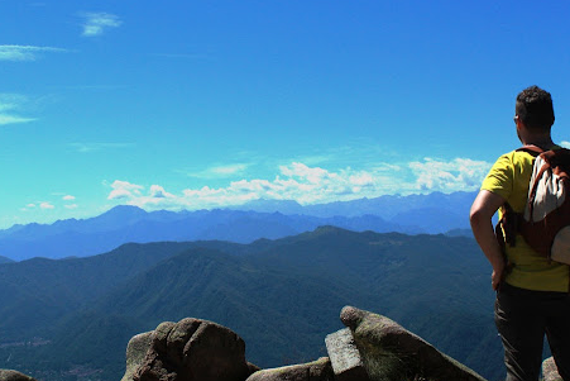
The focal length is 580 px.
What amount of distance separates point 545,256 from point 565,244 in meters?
0.20

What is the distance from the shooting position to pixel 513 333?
18.6ft

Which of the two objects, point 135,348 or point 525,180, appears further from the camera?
point 135,348

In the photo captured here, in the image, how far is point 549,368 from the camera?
11.7 m

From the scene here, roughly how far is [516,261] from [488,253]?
37 centimetres

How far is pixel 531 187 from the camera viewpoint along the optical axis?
222 inches

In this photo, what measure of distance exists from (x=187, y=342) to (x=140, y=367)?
1.29 metres

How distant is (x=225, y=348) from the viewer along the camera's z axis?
12.7m

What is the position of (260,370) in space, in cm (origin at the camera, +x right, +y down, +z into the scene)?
(-55, 388, 1277)

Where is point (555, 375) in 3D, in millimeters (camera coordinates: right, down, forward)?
(4848, 3323, 11103)

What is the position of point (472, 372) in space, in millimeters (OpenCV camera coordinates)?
(3796, 3723, 12458)

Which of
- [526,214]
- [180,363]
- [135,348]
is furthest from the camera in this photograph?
[135,348]

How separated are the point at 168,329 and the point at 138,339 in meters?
5.37

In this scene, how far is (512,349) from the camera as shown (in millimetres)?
5764

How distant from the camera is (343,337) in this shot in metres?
13.1

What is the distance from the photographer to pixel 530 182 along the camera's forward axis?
5.68m

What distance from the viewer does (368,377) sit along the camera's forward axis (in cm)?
1169

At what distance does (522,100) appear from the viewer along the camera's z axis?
5.89 metres

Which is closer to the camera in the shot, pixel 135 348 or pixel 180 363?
pixel 180 363

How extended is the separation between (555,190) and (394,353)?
7472mm

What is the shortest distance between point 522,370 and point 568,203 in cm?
162

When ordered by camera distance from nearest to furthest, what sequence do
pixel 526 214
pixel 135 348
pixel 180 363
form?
pixel 526 214 → pixel 180 363 → pixel 135 348
